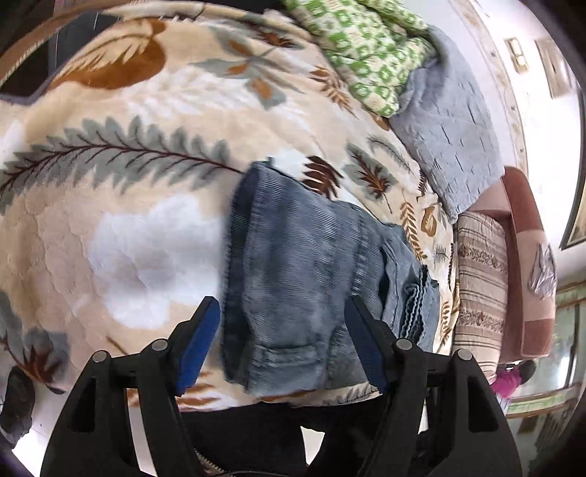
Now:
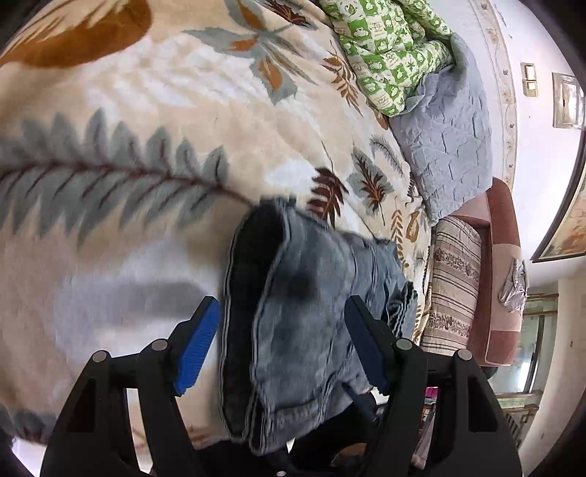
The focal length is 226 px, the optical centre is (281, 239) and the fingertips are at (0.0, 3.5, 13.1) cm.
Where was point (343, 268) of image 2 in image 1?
[321, 213]
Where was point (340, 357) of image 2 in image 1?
[338, 307]
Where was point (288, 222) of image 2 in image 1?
[265, 172]
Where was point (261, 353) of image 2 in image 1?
[252, 285]
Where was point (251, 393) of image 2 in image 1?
[248, 337]
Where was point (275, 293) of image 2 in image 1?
[262, 228]
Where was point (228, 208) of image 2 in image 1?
[229, 178]
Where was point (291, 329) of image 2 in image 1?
[280, 268]
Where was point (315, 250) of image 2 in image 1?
[292, 194]
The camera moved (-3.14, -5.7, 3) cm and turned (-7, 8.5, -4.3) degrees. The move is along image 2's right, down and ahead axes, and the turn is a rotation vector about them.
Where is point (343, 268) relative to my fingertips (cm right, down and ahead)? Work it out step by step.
In image 1: (321, 213)
Lens distortion: small
Without the rotation = (321, 213) rotated by (7, -8.5, 4.3) degrees = (290, 187)
Parallax in y = 187 - 268 = -81 px
Pixels from centre = 187 - 239 = -52 px
Depth = (focal length * move down - pixels from centre * move ahead) / parallax = (226 * (-5.7) - (-52) * 3) / (-81) = (-1288.2 - (-156)) / (-81) = -1132.2 / (-81) = 14.0 cm
Right of the camera: about 4.0 cm
Down from the camera: about 1.8 cm
Offset = (right, down, depth) - fingertips = (4.0, 1.8, 14.0) - (0.0, 3.5, 13.1) = (4.0, -1.7, 0.9) cm
Would closing now pinch that exact spot? maybe
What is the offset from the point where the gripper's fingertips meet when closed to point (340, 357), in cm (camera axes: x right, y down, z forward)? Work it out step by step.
In image 1: (338, 307)
Lens distortion: too large to triangulate
Depth: about 16.2 cm
Right of the camera: about 4.8 cm
Down from the camera: about 9.6 cm
Offset = (right, down, depth) - fingertips = (4.8, 9.6, 16.2) - (0.0, 3.5, 13.1) = (4.8, 6.1, 3.1) cm
Would closing now pinch that exact spot? no
